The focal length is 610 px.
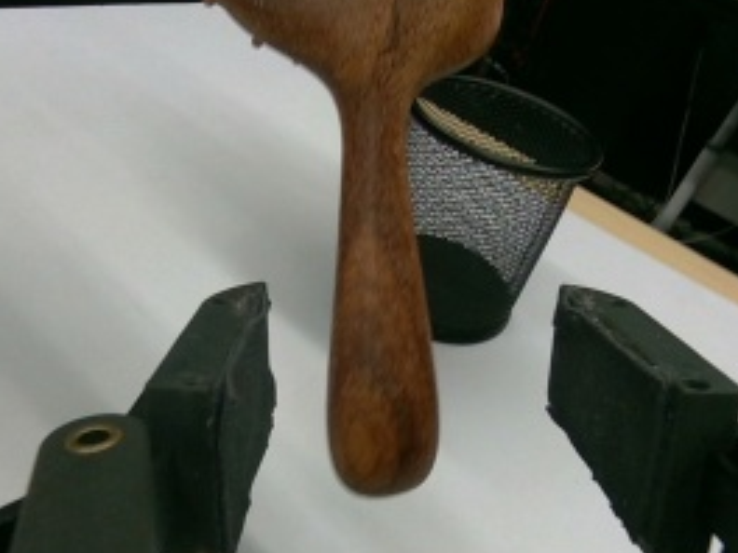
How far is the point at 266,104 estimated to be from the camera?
1.470 feet

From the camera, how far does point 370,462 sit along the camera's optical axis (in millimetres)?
146

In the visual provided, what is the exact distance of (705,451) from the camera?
0.07 m

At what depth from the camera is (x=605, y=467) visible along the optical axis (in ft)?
0.28

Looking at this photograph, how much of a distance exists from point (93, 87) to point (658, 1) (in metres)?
1.59

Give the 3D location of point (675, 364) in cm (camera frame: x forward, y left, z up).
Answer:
(7.6, -3.8, -1.1)

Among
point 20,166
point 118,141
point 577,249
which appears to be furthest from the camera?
point 577,249

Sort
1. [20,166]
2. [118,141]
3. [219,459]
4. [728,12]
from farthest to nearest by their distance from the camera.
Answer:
[728,12] → [118,141] → [20,166] → [219,459]

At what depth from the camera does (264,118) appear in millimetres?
428

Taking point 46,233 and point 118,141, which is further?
point 118,141

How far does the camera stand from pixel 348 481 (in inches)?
5.90

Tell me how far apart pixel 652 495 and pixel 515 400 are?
0.658 feet

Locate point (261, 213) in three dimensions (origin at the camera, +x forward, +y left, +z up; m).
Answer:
(0.336, 0.059, 0.035)

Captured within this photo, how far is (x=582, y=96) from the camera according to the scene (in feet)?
5.88

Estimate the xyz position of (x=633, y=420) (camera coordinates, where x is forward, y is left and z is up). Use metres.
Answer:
(0.079, -0.034, -0.019)

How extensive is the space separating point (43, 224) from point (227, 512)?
256 mm

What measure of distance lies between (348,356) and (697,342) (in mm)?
275

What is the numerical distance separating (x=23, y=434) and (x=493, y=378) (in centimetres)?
19.1

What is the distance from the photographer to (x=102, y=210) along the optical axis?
0.30 meters

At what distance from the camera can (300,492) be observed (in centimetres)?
20.9

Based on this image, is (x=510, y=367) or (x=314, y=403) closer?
(x=314, y=403)

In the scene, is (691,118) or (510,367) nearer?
(510,367)

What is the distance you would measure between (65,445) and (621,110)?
1867 mm
